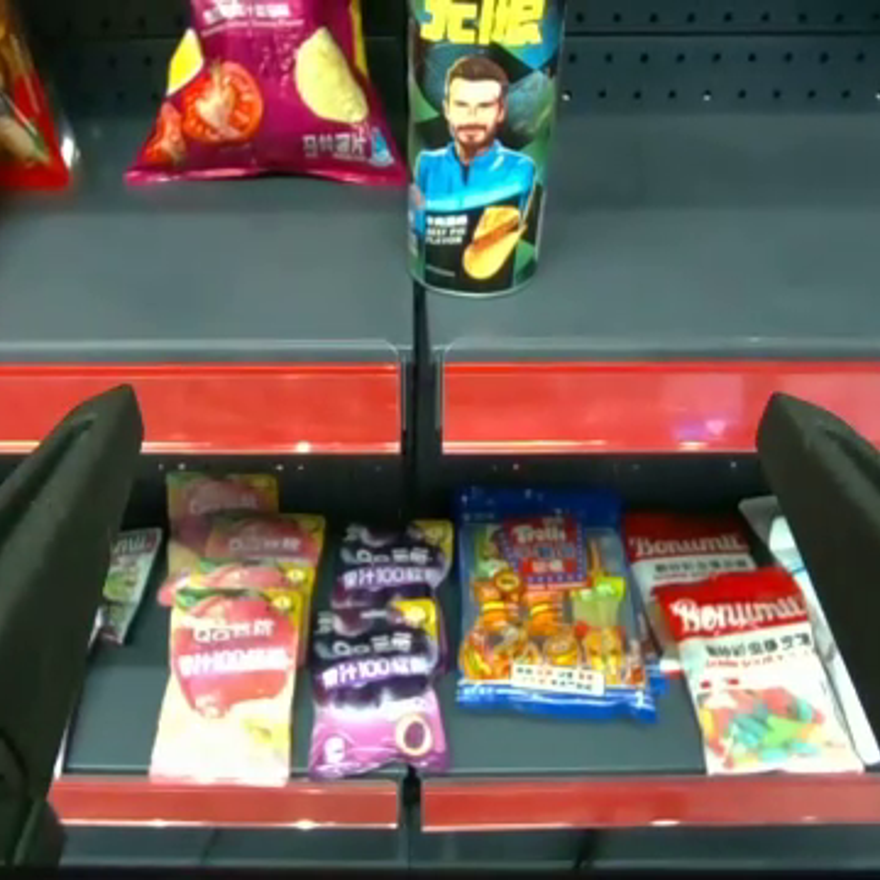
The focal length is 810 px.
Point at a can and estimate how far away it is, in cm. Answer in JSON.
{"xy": [485, 40], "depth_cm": 31.0}
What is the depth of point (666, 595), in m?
0.705
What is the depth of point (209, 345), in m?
0.345
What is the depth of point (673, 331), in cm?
35.2
